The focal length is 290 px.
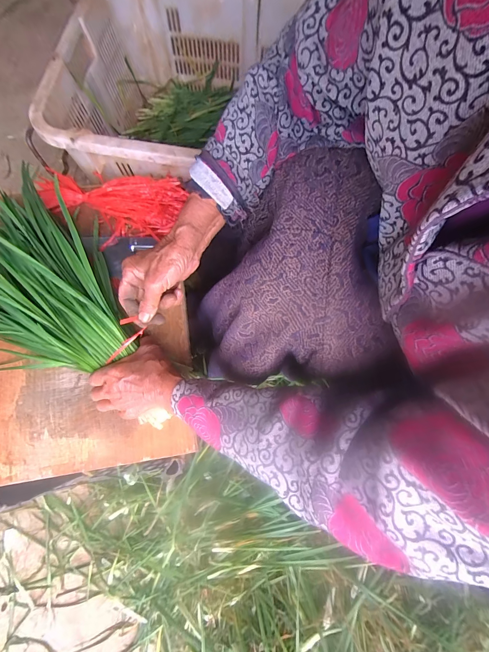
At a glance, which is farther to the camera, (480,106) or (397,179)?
(397,179)

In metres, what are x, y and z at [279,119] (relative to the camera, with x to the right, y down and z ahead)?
(0.037, -0.218, 0.306)

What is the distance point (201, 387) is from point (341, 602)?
16.01 inches

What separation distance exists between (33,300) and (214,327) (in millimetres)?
260

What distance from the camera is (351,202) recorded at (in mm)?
310

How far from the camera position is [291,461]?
270 mm

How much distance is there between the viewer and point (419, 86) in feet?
0.576

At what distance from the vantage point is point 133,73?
30.31 inches

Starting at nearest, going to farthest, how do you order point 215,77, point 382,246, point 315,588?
point 382,246
point 315,588
point 215,77

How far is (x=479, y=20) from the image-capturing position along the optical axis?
0.455 ft

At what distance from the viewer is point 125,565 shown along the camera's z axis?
0.628 metres

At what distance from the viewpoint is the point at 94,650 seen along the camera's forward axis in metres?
0.617

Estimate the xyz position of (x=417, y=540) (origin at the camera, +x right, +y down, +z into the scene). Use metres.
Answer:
(0.116, 0.143, 0.194)

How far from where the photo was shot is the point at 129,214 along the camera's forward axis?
1.735 feet

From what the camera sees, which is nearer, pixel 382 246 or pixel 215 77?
pixel 382 246

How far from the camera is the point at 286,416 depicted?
28.1 centimetres

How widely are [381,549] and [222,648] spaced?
53.8 cm

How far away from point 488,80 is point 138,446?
52.0 cm

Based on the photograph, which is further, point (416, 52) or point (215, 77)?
point (215, 77)

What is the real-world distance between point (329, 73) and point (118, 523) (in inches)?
33.83

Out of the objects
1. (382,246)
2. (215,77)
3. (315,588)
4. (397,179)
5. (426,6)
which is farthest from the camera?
(215,77)

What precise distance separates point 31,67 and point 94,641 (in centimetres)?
169.2

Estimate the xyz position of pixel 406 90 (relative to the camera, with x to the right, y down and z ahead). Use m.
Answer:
(0.102, -0.149, 0.183)
